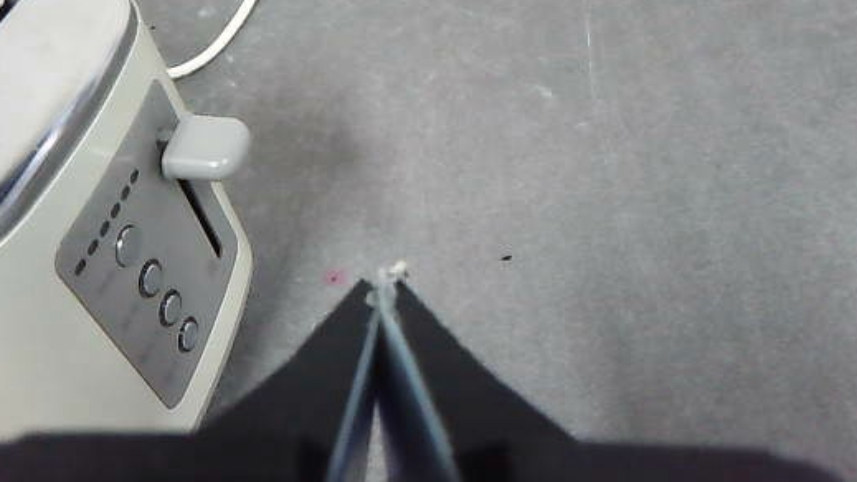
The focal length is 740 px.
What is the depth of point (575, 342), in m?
0.343
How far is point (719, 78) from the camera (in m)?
0.439
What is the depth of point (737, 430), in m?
0.309
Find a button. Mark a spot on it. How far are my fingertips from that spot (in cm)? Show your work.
Where the fingertips would meet: pixel (392, 293), depth ~ 13.4 cm
Button: pixel (127, 246), depth ~ 25.7 cm
Forward = object depth - fingertip depth = 25.7 - 13.4 = 12.3 cm
Right of the fingertips ~ -9.1 cm
Down from the fingertips ~ 0.8 cm
Distance = sqrt(forward**2 + right**2 + down**2) = sqrt(12.3**2 + (-9.1)**2 + 0.8**2) = 15.3 cm
